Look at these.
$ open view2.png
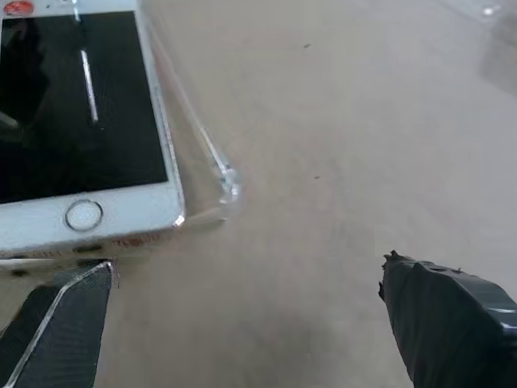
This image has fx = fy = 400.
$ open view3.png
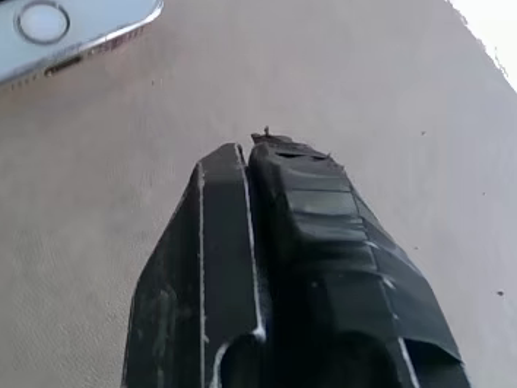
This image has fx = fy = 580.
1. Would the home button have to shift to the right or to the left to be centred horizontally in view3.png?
Right.
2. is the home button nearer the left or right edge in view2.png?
Left.
